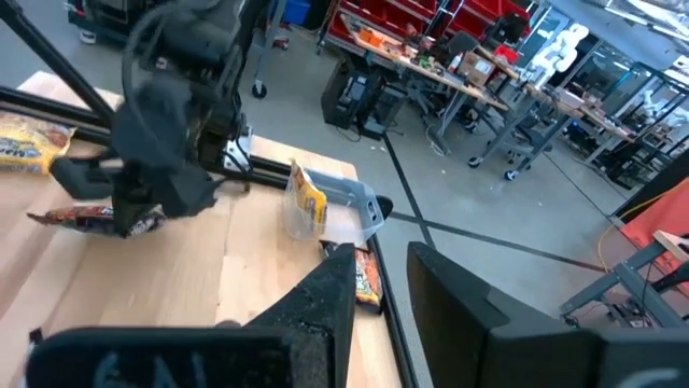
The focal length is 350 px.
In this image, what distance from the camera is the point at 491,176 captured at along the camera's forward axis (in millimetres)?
3895

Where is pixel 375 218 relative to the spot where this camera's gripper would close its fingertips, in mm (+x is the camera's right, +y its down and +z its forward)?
(54, 30, 662)

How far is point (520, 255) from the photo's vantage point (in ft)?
9.41

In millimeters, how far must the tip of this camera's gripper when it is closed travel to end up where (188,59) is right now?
333

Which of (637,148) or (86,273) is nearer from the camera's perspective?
(86,273)

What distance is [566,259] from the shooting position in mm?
3199

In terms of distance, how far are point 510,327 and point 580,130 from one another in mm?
7688

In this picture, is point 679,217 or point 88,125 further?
point 679,217

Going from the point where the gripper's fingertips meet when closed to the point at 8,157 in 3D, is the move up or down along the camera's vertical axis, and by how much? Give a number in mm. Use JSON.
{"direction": "up", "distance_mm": 76}

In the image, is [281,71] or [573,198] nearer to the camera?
[281,71]

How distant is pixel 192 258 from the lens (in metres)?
0.56

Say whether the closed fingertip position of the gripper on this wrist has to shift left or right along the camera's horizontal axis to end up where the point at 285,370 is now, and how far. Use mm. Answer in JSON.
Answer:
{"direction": "left", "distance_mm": 17}

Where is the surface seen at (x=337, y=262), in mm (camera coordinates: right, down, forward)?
(-2, 17, 88)

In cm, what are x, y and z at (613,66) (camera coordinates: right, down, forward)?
(390.0, -189.4, 501.0)

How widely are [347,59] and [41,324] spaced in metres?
2.91

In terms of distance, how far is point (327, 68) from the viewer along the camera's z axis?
13.488 feet

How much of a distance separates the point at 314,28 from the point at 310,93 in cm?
154.3

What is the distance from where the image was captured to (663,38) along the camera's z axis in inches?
178.69

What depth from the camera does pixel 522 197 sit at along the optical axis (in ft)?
12.52

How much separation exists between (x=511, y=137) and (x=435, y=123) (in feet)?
3.12

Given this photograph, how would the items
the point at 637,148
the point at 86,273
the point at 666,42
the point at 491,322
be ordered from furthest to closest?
the point at 637,148 > the point at 666,42 > the point at 86,273 > the point at 491,322

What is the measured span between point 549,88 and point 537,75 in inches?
11.96

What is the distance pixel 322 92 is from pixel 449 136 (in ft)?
5.47

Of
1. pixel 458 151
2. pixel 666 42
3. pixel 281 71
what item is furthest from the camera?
pixel 666 42

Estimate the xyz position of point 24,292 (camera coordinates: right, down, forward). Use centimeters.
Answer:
(-39.6, 11.8, 42.3)

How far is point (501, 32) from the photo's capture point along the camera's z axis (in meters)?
4.29

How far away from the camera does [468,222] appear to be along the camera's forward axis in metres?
2.89
